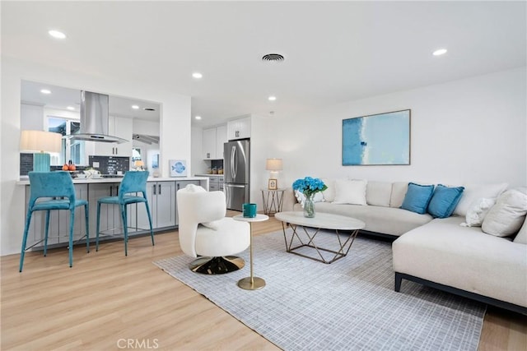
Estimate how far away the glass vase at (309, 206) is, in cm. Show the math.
Opposite edges: (308, 196), (309, 218)
Physical size ≈ 26.7 cm
Size in the image = √((309 − 308)² + (218 − 196)²) = 22 px
Focal length ≈ 260 px
Distance = focal length × physical size ÷ size in the image = 260 × 26.7 ÷ 22 = 315.5 cm
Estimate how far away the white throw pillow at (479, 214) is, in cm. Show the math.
Opposite edges: (461, 225), (495, 198)
Physical size ≈ 43.1 cm
Size in the image = √((495 − 461)² + (225 − 198)²) = 43 px
Distance = focal length × physical size ÷ size in the image = 260 × 43.1 ÷ 43 = 260.6 cm
